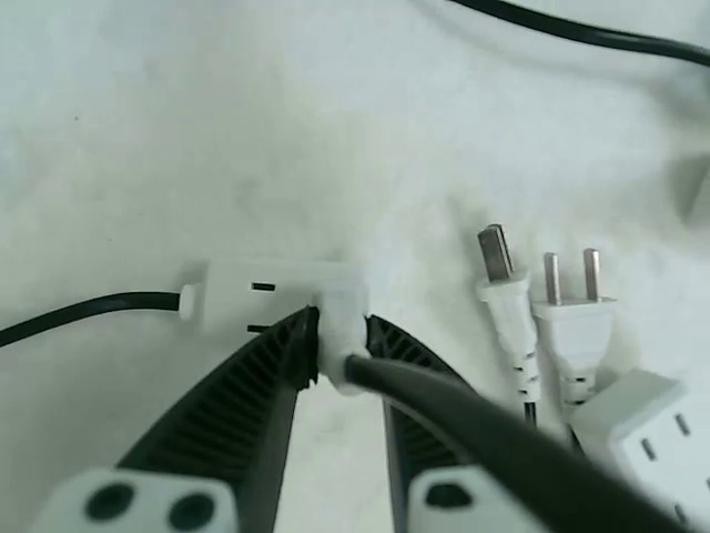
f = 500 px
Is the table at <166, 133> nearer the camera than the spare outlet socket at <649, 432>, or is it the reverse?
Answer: The nearer one is the spare outlet socket.
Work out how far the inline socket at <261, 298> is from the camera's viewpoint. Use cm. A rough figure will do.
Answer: 15 centimetres.
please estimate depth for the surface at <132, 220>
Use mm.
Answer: Close to 162 millimetres.
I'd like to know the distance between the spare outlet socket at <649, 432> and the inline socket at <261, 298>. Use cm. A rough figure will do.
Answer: 11 centimetres
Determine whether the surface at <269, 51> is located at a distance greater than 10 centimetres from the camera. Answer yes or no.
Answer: Yes.
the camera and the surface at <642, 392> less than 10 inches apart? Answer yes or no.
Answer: Yes.
